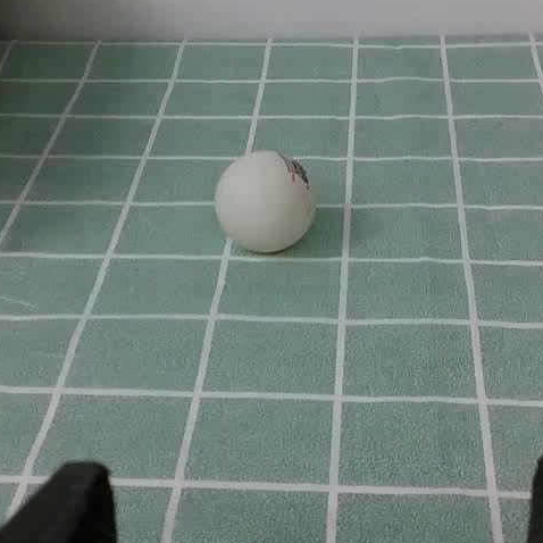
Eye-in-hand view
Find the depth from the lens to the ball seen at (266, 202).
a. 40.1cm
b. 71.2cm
a
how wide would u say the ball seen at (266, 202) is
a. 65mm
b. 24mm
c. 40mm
c
